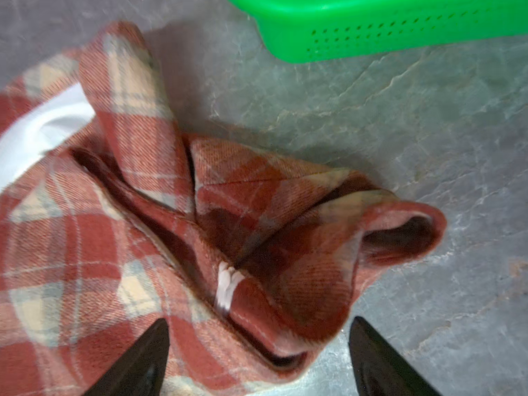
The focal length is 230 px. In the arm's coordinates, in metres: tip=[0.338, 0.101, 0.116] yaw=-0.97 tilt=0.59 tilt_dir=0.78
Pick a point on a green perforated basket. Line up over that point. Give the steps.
Green perforated basket: at (395, 33)
Going straight down, the gripper lands at: (259, 308)
Error right in the image ≈ 0.096 m
Error up in the image ≈ 0.168 m
Image right, in the arm's axes = (cos(yaw), sin(yaw)) = (cos(-0.97), sin(-0.97)) = (0.565, -0.825)
Image up, in the arm's axes = (-sin(yaw), cos(yaw)) = (0.825, 0.565)
Move = error right · image right + error up · image up = 0.096 · (0.565, -0.825) + 0.168 · (0.825, 0.565) = (0.193, 0.016) m
Goal = tip + move = (0.338, 0.101) + (0.193, 0.016) = (0.531, 0.117) m
Length of the move = √(0.193² + 0.016²) = 0.194 m
Lined up already (within 0.02 m)? 0.194 ≥ 0.02, so no
